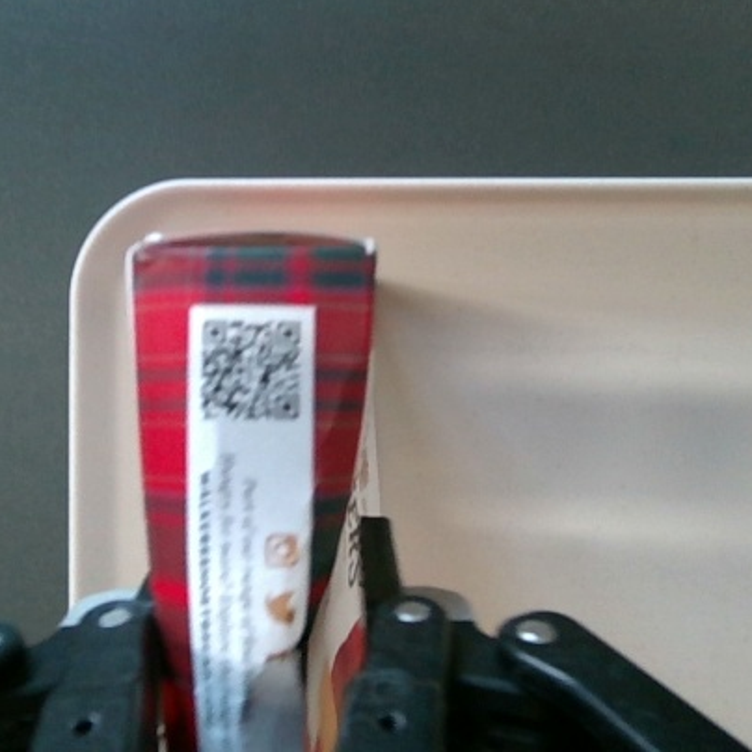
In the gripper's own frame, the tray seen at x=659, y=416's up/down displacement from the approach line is 14mm up.
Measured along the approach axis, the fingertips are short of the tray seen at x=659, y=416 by 52mm.
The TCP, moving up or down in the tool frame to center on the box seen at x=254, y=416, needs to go 45mm up.
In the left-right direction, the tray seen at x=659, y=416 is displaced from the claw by 110mm right.
